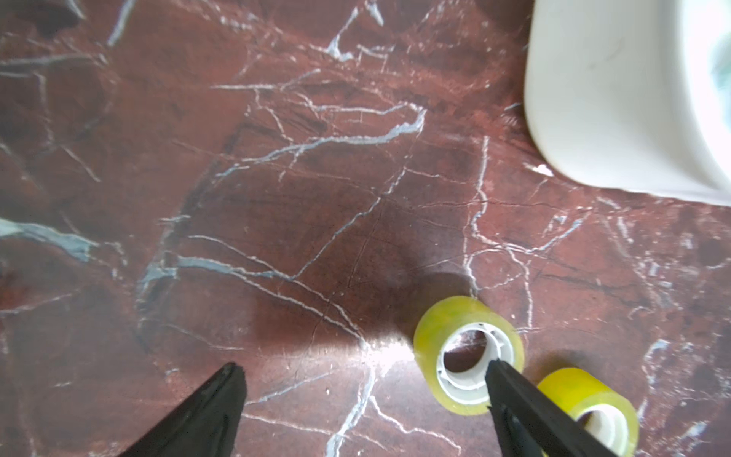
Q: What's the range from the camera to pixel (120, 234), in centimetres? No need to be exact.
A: 10 centimetres.
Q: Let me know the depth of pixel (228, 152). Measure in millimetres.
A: 106 millimetres.
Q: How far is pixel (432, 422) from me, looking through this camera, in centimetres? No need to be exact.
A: 13 centimetres.
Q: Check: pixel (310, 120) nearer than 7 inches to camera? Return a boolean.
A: True
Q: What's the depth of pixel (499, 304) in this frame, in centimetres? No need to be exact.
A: 13 centimetres.
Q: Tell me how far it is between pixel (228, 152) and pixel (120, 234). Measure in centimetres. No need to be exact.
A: 5 centimetres.
